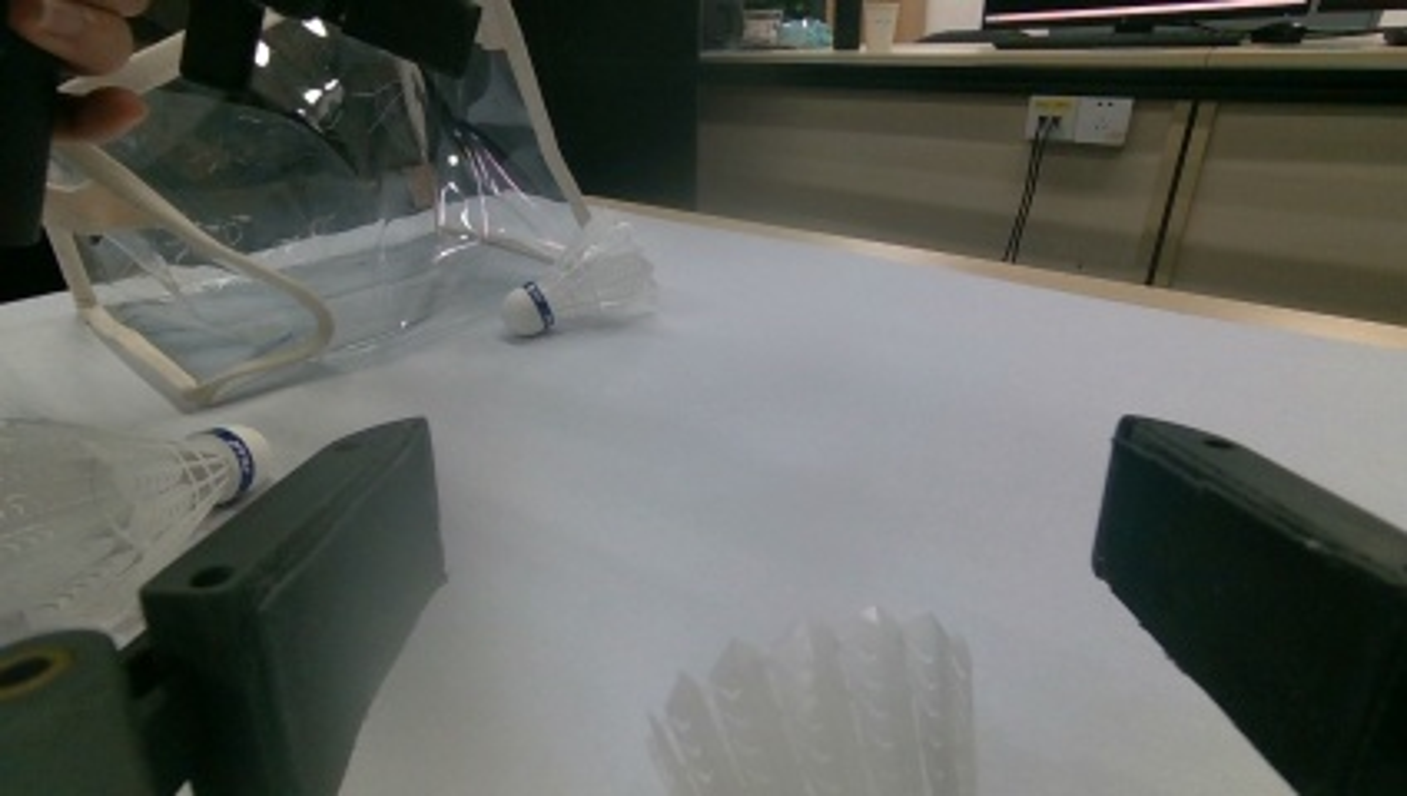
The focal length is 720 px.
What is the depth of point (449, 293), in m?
0.452
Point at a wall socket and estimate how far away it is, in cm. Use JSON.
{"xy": [1093, 117], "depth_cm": 136.5}
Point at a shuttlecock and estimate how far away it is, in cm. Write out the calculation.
Position in the image: (598, 286)
Opposite edges: (523, 286), (647, 261)
Apparent size = √((647 - 523)² + (286 - 261)²) = 126 px
Real size ≈ 7.0 cm
Depth = focal length × real size / apparent size = 720 × 7.0 / 126 = 40.0 cm
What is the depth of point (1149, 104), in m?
1.309
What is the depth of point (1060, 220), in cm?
148.3
